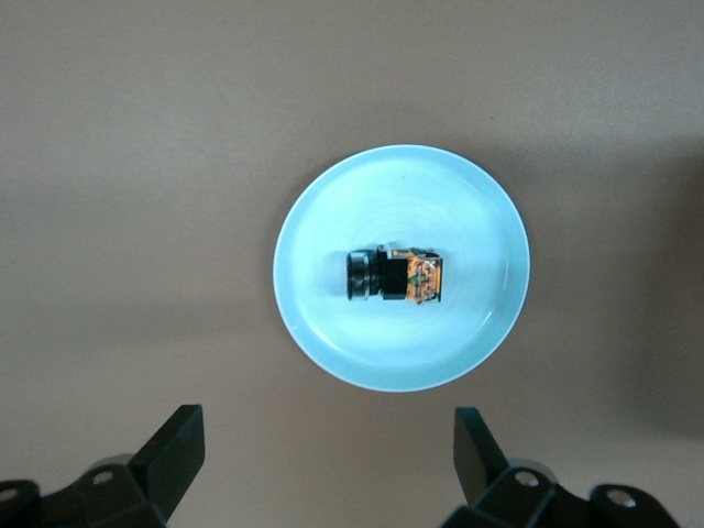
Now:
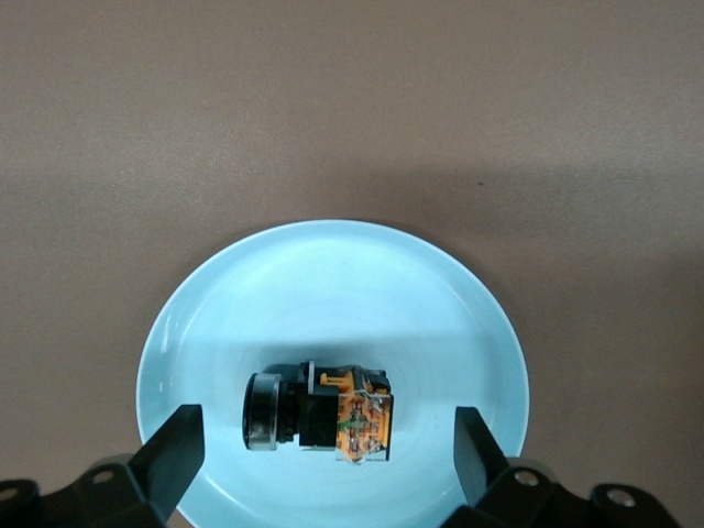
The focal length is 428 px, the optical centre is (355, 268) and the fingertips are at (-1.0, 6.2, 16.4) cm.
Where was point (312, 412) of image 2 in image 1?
[391, 271]
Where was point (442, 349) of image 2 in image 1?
[470, 231]
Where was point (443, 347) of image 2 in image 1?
[471, 230]
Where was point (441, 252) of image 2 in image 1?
[467, 163]
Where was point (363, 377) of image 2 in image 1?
[419, 253]
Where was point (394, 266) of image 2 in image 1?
[436, 176]
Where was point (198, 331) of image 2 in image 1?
[309, 230]
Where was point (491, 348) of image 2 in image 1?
[503, 229]
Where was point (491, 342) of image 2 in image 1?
[503, 225]
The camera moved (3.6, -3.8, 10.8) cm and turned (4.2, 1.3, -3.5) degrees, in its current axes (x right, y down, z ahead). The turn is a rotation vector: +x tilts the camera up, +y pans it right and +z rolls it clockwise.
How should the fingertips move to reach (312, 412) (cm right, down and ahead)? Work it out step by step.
In image 1: (391, 271)
Lens distortion: small
Corrected for the turn = (391, 271) rotated by (-4.2, -1.3, 3.5) degrees = (380, 304)
Disparity in y = 304 - 412 = -108 px
Pixels from centre = 304 - 268 = 36 px
Depth = (focal length × move down - pixels from centre × move ahead) / disparity = (428 × (-3.8) - 36 × 10.8) / (-108) = (-1626.4 - 388.8) / (-108) = -2015.2 / (-108) = 18.7 cm
Right of the camera = (x - centre x) × depth / focal length = (312 - 355) × 18.7 / 428 = -1.9 cm
Down from the camera = (y - centre y) × depth / focal length = (412 - 268) × 18.7 / 428 = 6.3 cm
From the fingertips = (right, down, depth) - fingertips = (-1.9, 6.3, 18.7) - (-1.0, 6.2, 16.4) = (-0.9, 0.1, 2.3) cm
Between the fingers? no
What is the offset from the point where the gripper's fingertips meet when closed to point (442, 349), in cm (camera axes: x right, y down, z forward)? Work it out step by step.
In image 1: (470, 231)
Lens distortion: small
Corrected for the turn = (470, 231) rotated by (-4.2, -1.3, 3.5) degrees = (460, 269)
Disparity in y = 269 - 349 = -80 px
Pixels from centre = 269 - 268 = 1 px
Depth = (focal length × move down - pixels from centre × move ahead) / disparity = (428 × (-3.8) - 1 × 10.8) / (-80) = (-1626.4 - 10.8) / (-80) = -1637.2 / (-80) = 20.5 cm
Right of the camera = (x - centre x) × depth / focal length = (442 - 355) × 20.5 / 428 = 4.2 cm
Down from the camera = (y - centre y) × depth / focal length = (349 - 268) × 20.5 / 428 = 3.9 cm
From the fingertips = (right, down, depth) - fingertips = (4.2, 3.9, 20.5) - (-1.0, 6.2, 16.4) = (5.2, -2.3, 4.1) cm
Between the fingers? no
